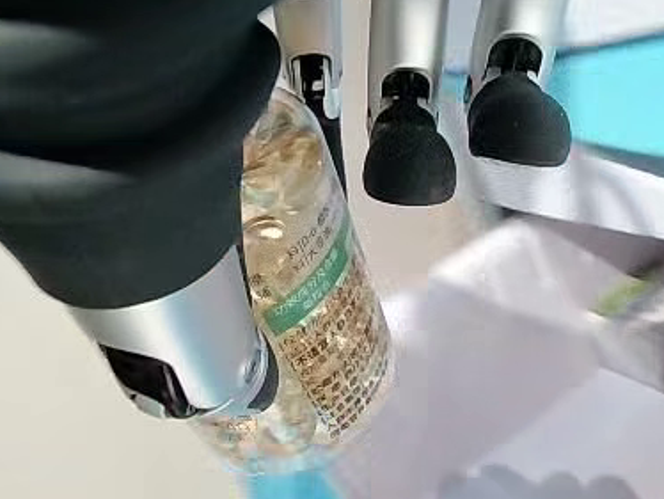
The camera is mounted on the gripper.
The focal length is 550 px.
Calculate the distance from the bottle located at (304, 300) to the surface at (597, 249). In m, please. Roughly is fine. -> Around 0.23 m, point to point.
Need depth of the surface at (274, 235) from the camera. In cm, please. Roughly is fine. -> 9 cm, roughly.
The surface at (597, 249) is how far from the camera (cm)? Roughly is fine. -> Somewhere near 28 cm.
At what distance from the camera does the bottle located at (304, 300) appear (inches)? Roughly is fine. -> The depth is 4 in.
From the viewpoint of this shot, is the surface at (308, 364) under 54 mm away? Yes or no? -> No
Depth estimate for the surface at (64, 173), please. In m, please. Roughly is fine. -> It's 0.04 m away.
